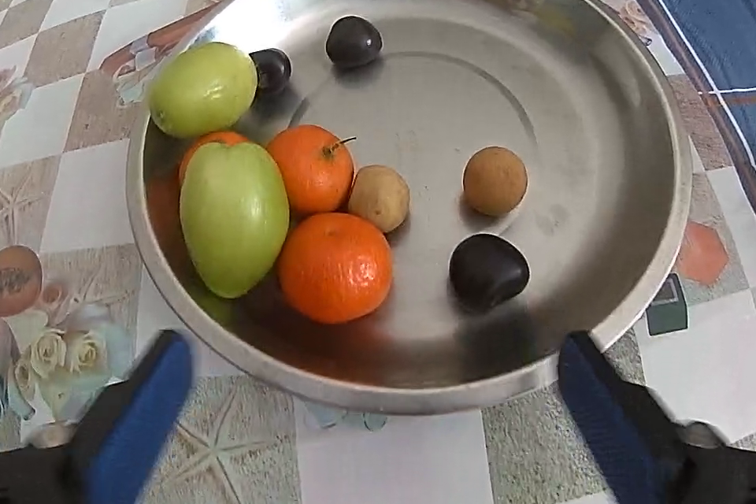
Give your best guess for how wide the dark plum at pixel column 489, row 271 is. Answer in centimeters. I'd put it at 2.7 cm.
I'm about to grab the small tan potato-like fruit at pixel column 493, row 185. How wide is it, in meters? 0.025 m wide.
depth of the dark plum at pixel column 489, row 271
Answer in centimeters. 15.9 cm, roughly.
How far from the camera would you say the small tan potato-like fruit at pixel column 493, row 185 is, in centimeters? It's 17.7 cm away.
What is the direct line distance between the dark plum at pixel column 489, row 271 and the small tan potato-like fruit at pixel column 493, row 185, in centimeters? About 3.5 cm.
